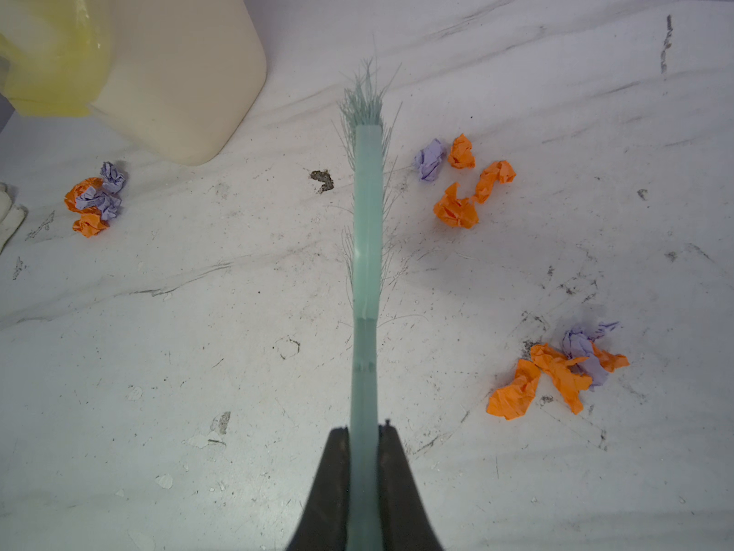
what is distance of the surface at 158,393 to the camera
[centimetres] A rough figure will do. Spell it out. Thirty centimetres
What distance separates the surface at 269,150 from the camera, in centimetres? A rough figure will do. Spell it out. Thirty-six centimetres
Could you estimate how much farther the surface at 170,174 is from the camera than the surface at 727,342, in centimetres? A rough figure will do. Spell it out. Thirteen centimetres
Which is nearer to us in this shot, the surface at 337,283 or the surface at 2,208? The surface at 337,283
